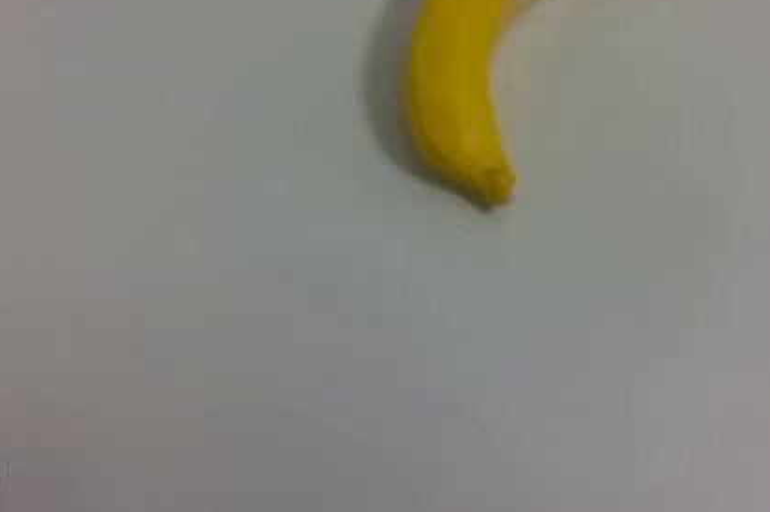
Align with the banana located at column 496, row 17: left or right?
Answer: Right for the banana located at column 496, row 17.
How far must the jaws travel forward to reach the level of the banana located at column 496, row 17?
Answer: Something like 12.1 in.
